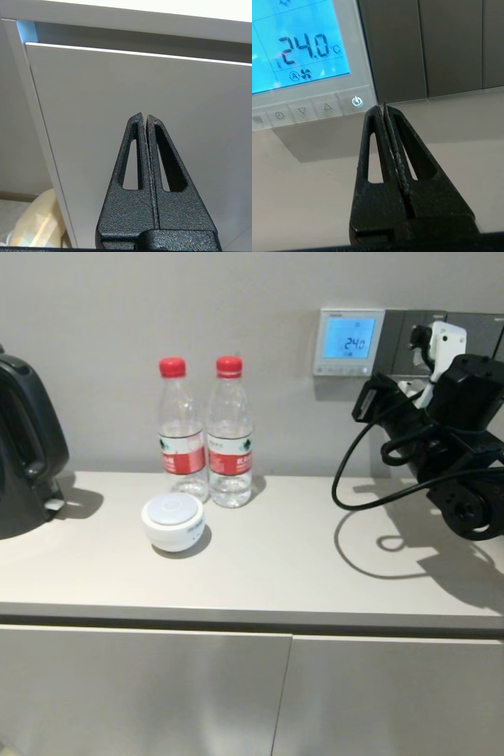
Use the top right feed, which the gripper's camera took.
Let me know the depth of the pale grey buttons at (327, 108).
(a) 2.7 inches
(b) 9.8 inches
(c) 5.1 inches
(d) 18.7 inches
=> (c) 5.1 inches
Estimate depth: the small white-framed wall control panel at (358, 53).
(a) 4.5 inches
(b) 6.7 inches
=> (a) 4.5 inches
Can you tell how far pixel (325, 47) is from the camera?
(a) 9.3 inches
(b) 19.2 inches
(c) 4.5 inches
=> (c) 4.5 inches
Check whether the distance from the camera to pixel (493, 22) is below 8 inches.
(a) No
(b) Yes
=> (b) Yes
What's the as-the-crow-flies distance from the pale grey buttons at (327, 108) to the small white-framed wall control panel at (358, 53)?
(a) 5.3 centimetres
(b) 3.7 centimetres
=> (b) 3.7 centimetres
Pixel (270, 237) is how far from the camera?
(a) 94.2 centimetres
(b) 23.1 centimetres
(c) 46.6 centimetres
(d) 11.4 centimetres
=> (b) 23.1 centimetres
